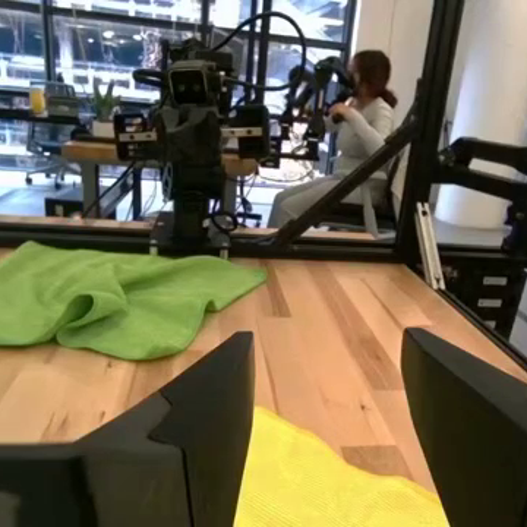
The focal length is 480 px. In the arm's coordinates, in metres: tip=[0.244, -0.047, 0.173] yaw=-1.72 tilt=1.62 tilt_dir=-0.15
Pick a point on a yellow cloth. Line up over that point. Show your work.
Yellow cloth: at (305, 489)
Where the gripper would land: below the picture
Error right in the picture ~ 0.023 m
Error up in the picture ~ 0.155 m
Picture right, in the arm's axes = (cos(yaw), sin(yaw)) = (cos(-1.72), sin(-1.72)) = (-0.149, -0.989)
Picture up, in the arm's axes = (-sin(yaw), cos(yaw)) = (0.989, -0.149)
Move = error right * picture right + error up * picture up = 0.023 * (-0.149, -0.989) + 0.155 * (0.989, -0.149) = (0.150, -0.046) m
Goal = tip + move = (0.244, -0.047) + (0.150, -0.046) = (0.394, -0.093) m
Distance to move = sqrt(0.150**2 + (-0.046)**2) = 0.157 m
Lined up before the move (within 0.02 m)? 0.157 >= 0.02, so no
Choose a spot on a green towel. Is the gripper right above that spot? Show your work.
Green towel: at (120, 305)
Where the gripper would land: below the picture
Error right in the picture ~ -0.163 m
Error up in the picture ~ 0.356 m
Picture right, in the arm's axes = (cos(yaw), sin(yaw)) = (cos(-1.72), sin(-1.72)) = (-0.149, -0.989)
Picture up, in the arm's axes = (-sin(yaw), cos(yaw)) = (0.989, -0.149)
Move = error right * picture right + error up * picture up = -0.163 * (-0.149, -0.989) + 0.356 * (0.989, -0.149) = (0.376, 0.108) m
Goal = tip + move = (0.244, -0.047) + (0.376, 0.108) = (0.620, 0.061) m
Distance to move = sqrt(0.376**2 + 0.108**2) = 0.391 m
Lined up (within 0.02 m)? 0.391 >= 0.02, so no
